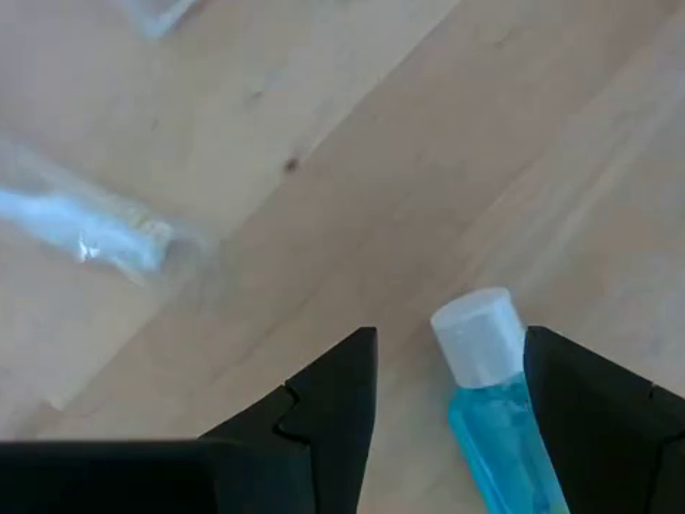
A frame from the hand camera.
pointing at the teal toothpaste tube at (495, 400): required horizontal and vertical move
Measure in inches.

0.5 inches to the right, 0.8 inches down

